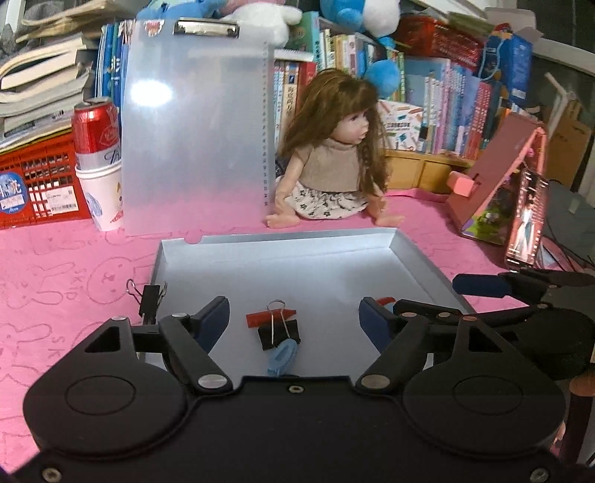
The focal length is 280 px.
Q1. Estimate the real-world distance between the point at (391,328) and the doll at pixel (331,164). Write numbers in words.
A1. Three hundred thirty-seven millimetres

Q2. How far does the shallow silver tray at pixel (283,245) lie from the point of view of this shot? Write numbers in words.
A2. Three hundred twenty millimetres

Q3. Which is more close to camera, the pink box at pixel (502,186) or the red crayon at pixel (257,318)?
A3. The red crayon

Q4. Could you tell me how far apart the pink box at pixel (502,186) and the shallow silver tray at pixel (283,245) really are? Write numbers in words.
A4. Three hundred eighty millimetres

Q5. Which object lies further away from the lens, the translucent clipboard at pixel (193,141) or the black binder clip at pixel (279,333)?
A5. The translucent clipboard

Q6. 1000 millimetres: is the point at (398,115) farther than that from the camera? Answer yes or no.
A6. No

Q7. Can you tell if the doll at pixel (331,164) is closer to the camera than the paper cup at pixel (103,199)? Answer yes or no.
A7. No

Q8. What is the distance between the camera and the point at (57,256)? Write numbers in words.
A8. Two hundred sixty-eight millimetres

